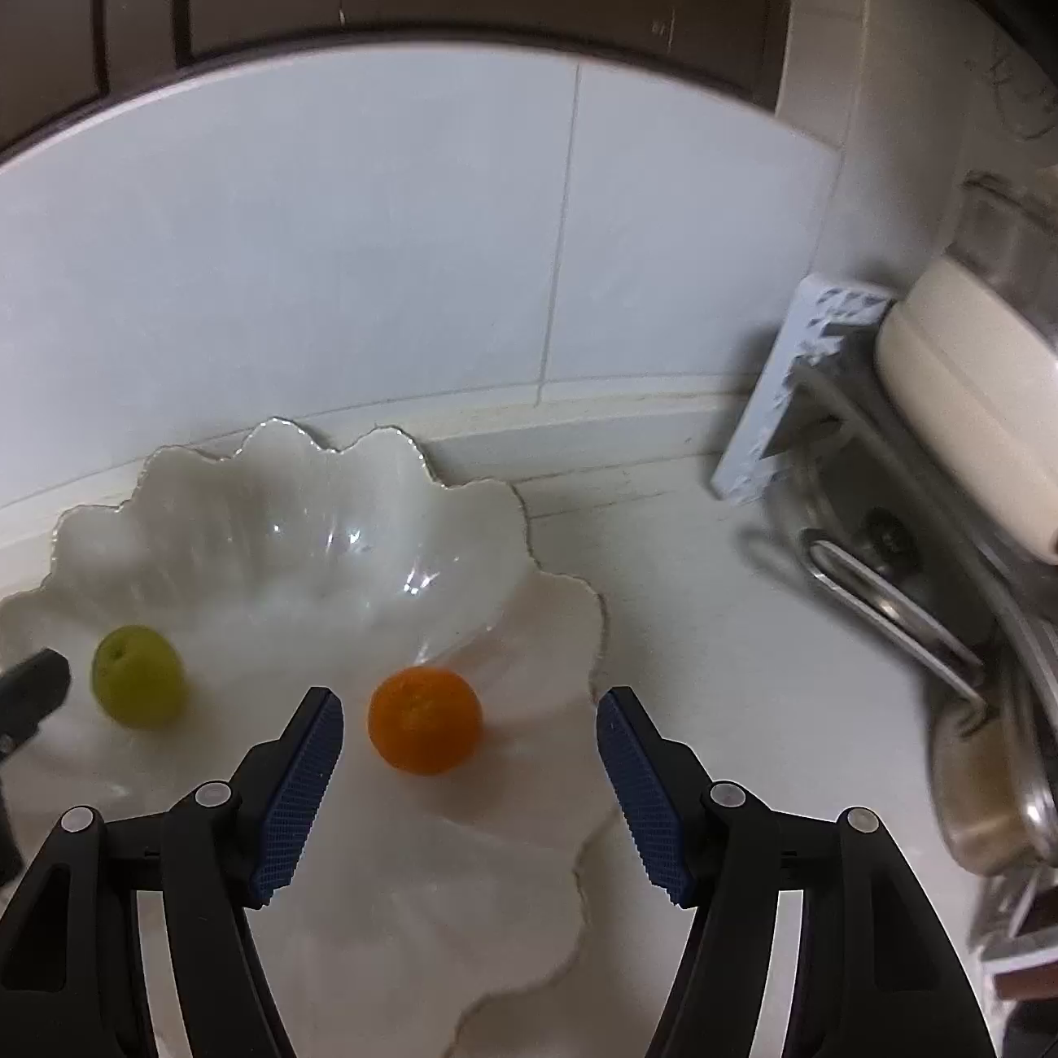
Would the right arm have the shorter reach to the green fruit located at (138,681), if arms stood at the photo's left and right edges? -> no
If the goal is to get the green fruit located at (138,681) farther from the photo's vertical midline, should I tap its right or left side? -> right
